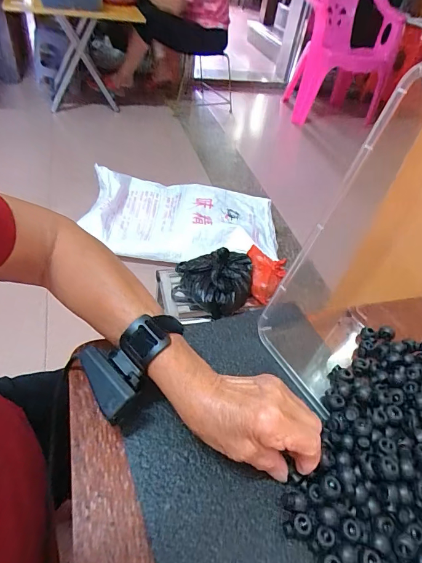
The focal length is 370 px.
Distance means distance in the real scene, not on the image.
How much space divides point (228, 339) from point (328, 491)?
17.4cm

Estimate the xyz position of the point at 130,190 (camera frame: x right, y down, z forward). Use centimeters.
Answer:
(-31.1, -34.9, 140.5)

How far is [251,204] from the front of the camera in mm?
1444

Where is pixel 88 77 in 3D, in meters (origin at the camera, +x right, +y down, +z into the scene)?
(-0.615, -1.018, 1.831)

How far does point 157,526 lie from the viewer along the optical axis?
0.928ft

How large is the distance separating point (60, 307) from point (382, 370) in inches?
33.84

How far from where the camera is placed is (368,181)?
89.5 cm

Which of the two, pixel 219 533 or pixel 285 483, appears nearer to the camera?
pixel 219 533

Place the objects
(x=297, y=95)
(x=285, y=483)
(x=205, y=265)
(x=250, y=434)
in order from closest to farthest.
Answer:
(x=250, y=434), (x=285, y=483), (x=205, y=265), (x=297, y=95)

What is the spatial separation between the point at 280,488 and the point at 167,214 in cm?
119.6

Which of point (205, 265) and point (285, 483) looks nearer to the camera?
point (285, 483)

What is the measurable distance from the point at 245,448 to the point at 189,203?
1154mm

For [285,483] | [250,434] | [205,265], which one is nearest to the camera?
[250,434]

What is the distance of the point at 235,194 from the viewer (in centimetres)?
146.7

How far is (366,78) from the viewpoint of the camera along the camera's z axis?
2427mm

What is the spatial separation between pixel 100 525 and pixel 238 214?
117.5 centimetres

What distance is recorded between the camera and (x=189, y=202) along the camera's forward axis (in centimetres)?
135.5

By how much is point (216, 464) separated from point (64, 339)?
2.728 ft

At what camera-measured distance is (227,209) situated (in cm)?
136.5

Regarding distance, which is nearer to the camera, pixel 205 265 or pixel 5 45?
pixel 205 265

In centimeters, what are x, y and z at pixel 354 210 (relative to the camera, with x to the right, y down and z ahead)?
(39.0, -19.3, 99.2)

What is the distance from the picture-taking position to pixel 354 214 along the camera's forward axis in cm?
100.2

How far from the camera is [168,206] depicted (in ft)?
4.626
